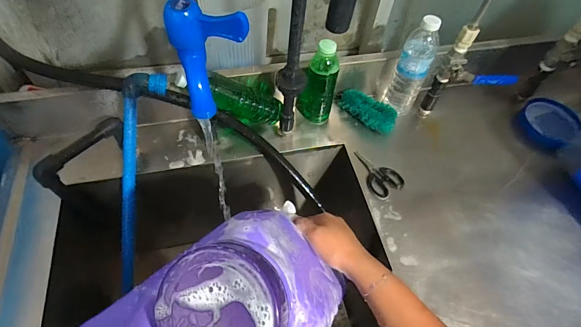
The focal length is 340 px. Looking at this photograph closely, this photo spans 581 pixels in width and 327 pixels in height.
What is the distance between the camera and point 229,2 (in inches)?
26.99

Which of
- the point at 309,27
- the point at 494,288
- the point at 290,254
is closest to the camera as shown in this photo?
the point at 290,254

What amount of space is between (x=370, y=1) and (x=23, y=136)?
746mm

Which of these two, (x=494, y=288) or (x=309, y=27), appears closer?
(x=494, y=288)

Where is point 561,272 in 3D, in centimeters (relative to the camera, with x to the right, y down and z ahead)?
(45.5, 18.3, 57.2)

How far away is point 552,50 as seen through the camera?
69.6cm

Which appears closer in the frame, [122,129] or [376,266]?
[376,266]

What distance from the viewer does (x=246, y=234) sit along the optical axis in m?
0.344

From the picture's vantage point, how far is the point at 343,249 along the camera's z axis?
411 millimetres

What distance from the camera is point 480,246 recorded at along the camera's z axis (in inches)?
23.18

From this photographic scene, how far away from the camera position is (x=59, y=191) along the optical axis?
22.59 inches

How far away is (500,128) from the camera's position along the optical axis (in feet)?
2.540

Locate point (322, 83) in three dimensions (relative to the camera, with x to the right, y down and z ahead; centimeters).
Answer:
(6.1, -15.2, 65.0)

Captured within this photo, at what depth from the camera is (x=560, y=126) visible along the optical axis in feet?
2.429

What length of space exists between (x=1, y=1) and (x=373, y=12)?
68.4 centimetres

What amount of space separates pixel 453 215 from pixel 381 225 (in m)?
0.139

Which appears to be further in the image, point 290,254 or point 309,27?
point 309,27

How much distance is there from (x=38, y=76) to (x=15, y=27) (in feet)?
0.365

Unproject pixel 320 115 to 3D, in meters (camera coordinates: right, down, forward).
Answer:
(0.063, -0.099, 0.713)

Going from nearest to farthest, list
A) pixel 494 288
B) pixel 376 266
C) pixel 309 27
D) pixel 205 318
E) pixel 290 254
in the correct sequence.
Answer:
1. pixel 205 318
2. pixel 290 254
3. pixel 376 266
4. pixel 494 288
5. pixel 309 27

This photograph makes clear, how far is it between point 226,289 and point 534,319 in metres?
0.509

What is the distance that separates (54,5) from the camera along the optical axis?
0.621 m

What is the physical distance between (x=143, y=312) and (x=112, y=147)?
1.287ft
